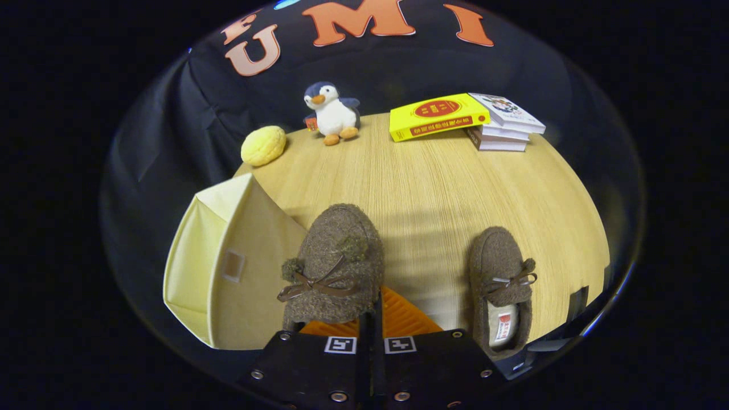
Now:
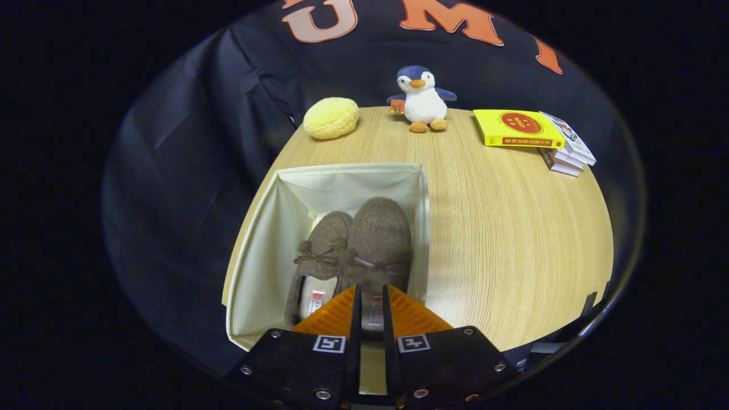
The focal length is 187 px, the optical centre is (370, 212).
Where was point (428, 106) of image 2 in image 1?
[334, 117]
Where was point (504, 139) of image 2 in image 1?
[413, 129]
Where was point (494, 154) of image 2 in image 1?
[403, 148]
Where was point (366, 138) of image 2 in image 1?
[289, 158]
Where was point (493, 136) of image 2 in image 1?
[399, 130]
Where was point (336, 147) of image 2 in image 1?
[266, 171]
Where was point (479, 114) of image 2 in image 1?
[394, 112]
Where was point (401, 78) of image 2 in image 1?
[305, 98]
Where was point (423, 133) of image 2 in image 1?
[336, 144]
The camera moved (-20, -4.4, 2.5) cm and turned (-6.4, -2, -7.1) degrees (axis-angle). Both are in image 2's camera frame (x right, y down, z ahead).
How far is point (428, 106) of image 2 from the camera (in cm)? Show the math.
Same point in image 1: (334, 117)
Lens distortion: too large to triangulate
Depth ≈ 40.3 cm
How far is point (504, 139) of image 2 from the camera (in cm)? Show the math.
Same point in image 1: (413, 129)
Lens distortion: too large to triangulate
Depth ≈ 35.9 cm
